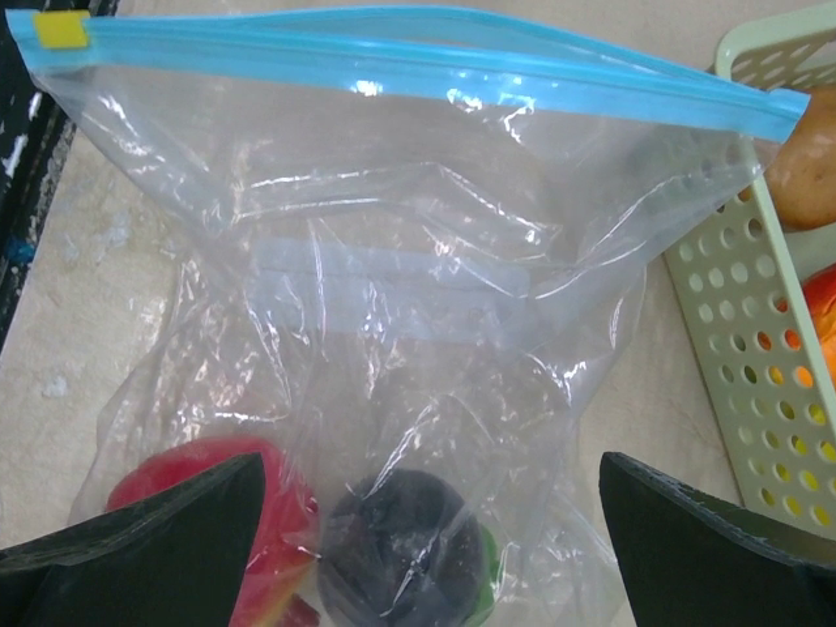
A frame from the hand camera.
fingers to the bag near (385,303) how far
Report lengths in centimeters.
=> 12 centimeters
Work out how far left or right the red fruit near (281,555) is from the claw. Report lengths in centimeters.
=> left by 5 centimeters
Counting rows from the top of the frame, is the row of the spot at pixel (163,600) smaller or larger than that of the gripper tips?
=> larger
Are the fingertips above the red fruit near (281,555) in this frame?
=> yes
